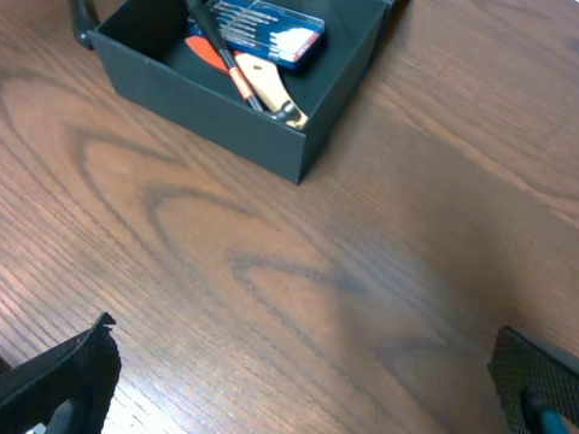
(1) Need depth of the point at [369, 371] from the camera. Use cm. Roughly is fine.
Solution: The camera is 30 centimeters from the point at [369, 371].
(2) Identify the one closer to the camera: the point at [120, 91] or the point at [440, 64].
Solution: The point at [120, 91], by the look of it.
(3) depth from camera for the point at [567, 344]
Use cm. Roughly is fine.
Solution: The camera is 32 centimeters from the point at [567, 344].
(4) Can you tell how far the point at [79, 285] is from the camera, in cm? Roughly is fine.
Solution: Roughly 31 centimeters from the viewpoint.
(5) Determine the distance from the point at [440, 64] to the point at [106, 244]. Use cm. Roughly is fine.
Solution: They're about 40 centimeters apart.
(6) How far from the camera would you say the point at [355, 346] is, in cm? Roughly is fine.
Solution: Its depth is about 31 centimeters.
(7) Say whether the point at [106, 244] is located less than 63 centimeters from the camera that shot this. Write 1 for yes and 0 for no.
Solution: 1
